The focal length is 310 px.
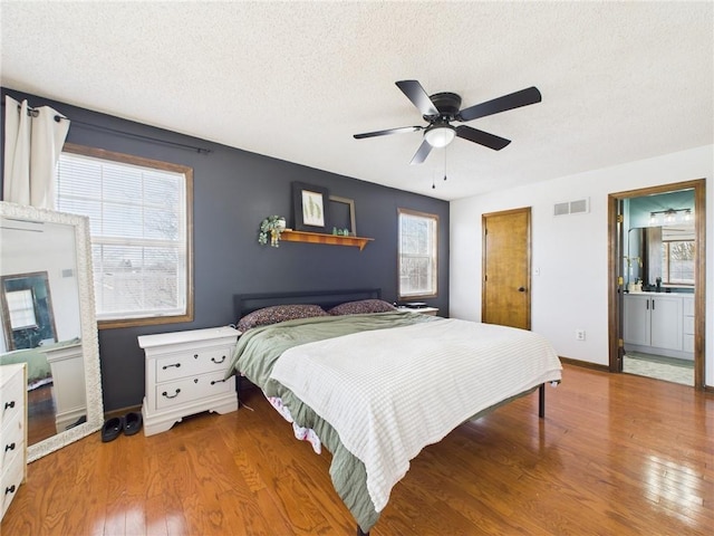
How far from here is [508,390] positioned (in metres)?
2.03

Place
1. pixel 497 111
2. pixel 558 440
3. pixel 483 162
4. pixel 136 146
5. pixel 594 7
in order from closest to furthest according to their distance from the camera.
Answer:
pixel 594 7
pixel 497 111
pixel 558 440
pixel 136 146
pixel 483 162

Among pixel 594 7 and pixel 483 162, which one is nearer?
pixel 594 7

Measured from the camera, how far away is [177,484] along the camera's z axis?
1.79m

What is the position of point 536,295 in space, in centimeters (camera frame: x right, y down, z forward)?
(259, 40, 441)

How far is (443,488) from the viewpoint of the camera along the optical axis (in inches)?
68.9

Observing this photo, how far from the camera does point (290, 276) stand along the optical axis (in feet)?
12.0

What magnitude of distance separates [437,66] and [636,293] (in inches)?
190

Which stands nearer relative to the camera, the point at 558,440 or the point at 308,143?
the point at 558,440

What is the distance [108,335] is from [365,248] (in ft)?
9.78

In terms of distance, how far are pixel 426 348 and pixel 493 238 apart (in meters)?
3.50

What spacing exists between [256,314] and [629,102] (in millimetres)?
3560

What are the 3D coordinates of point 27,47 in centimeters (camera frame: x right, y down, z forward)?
(-191, -128, 177)

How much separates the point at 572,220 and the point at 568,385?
84.0 inches

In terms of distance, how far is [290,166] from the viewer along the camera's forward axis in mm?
3641

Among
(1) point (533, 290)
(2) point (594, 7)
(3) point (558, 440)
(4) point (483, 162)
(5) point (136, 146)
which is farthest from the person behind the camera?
(1) point (533, 290)

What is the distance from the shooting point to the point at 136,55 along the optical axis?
5.98 ft

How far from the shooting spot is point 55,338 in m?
2.17

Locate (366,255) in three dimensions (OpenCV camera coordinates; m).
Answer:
(0.14, -0.18, 4.39)

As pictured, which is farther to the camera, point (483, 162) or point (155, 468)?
point (483, 162)

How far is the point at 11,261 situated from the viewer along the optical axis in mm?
2008

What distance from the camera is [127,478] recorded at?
183cm

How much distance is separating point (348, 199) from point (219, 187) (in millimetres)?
1674
